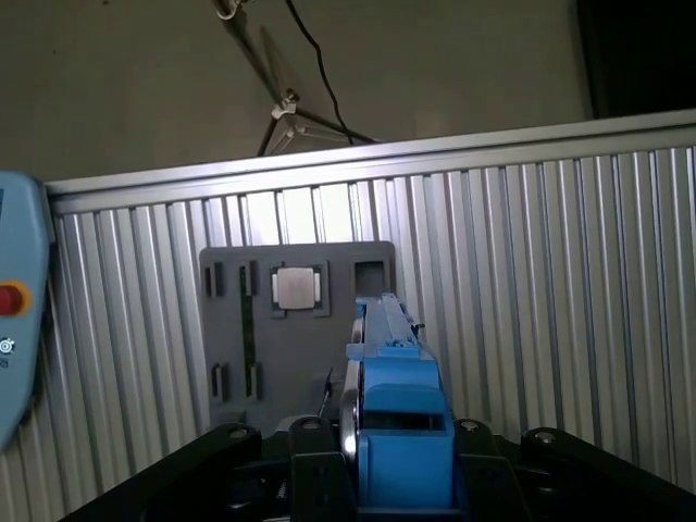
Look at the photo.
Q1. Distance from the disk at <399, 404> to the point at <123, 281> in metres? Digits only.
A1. 0.441

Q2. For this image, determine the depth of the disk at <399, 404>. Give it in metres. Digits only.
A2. 0.102

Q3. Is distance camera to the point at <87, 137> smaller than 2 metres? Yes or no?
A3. Yes.

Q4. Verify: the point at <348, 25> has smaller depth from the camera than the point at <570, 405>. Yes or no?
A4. No.

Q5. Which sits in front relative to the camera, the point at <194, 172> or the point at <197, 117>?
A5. point at <194, 172>

